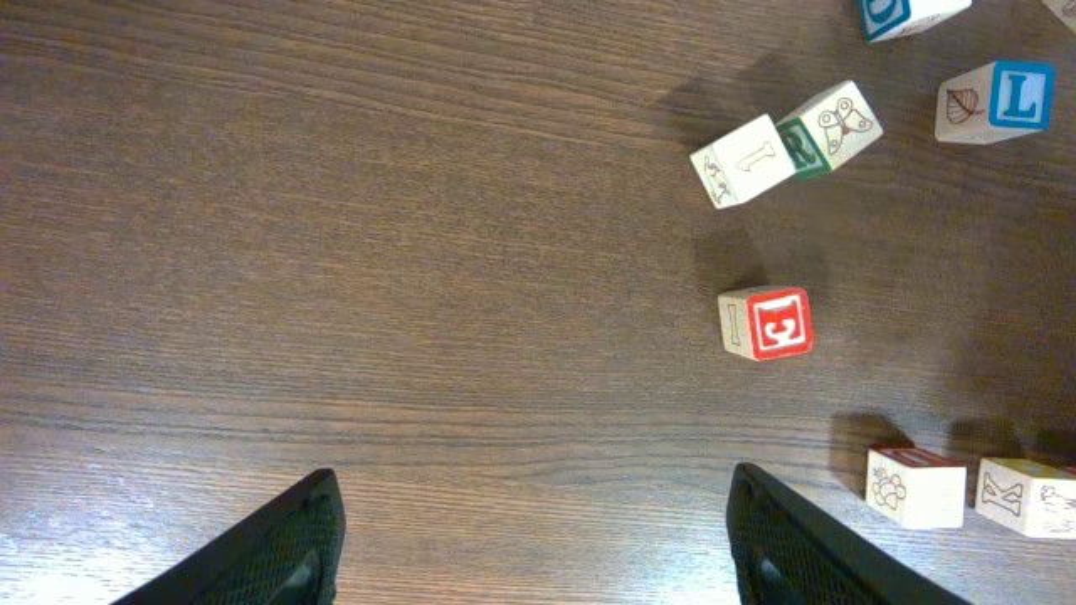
<question>Is the red-faced cube at pixel (767, 333) too wide to fit in a gripper that opens to 0.8 in?
A) Yes
B) No</question>
<answer>A) Yes</answer>
<question>The butterfly cube at pixel (917, 479) stays where it is. Does the red-faced cube at pixel (767, 333) need to move up or down in the image to get there?
A) up
B) down</question>
<answer>B) down</answer>
